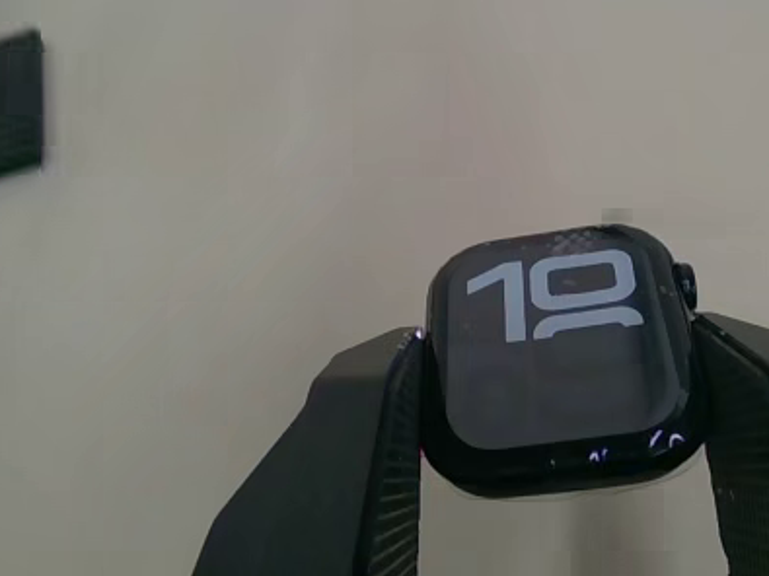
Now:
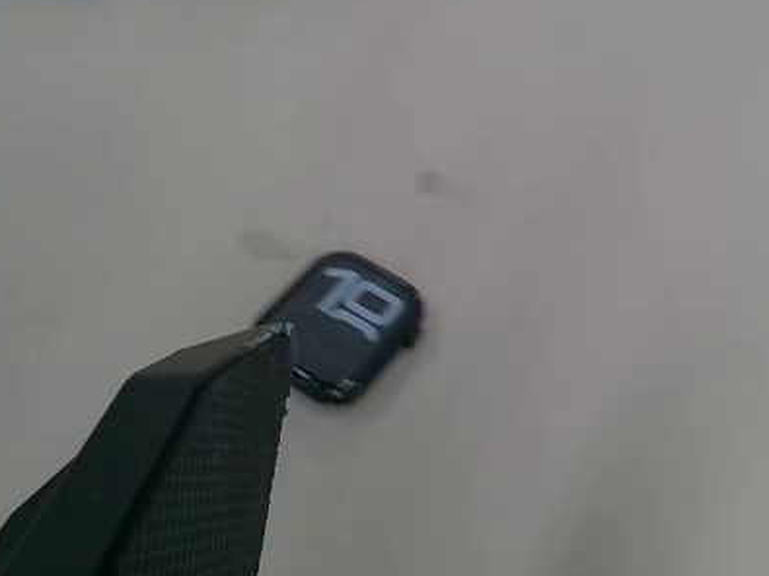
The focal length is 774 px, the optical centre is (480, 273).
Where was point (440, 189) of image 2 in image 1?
hidden
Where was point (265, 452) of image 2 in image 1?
on the gripper
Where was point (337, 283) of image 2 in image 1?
moved
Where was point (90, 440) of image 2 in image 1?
on the gripper
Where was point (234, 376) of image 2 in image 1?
on the gripper
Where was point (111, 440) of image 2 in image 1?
on the gripper
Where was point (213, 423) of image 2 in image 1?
on the gripper
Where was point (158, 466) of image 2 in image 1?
on the gripper
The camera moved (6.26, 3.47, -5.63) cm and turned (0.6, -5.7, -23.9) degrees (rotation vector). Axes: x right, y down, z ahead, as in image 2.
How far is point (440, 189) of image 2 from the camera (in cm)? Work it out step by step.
Same point in image 1: hidden, so can't triangulate
Depth by eye ≈ 23.6 cm
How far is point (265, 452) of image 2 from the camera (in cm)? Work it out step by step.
Same point in image 1: it moves with the camera, so can't triangulate
Depth by eye ≈ 9.1 cm
